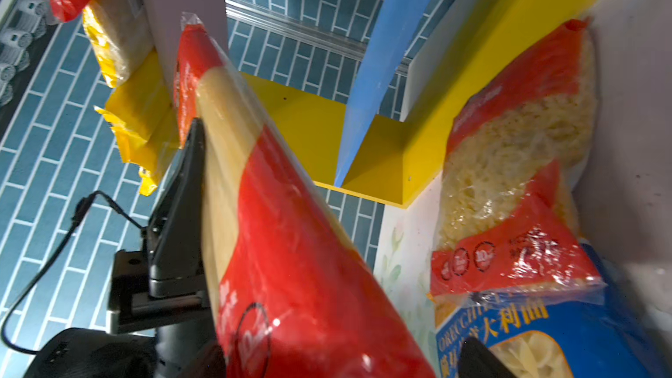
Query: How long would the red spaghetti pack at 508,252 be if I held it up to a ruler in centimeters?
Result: Around 18.9 centimetres long.
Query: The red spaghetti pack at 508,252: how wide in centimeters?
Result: That'd be about 12.1 centimetres.
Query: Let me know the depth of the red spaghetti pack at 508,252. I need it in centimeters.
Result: That's 20.8 centimetres.
